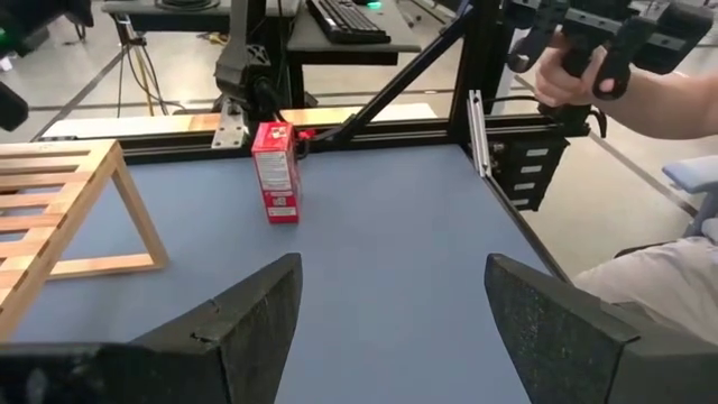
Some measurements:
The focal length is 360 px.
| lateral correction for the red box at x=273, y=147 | 11.7 centimeters left. |
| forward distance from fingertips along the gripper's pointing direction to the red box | 33.1 centimeters. |
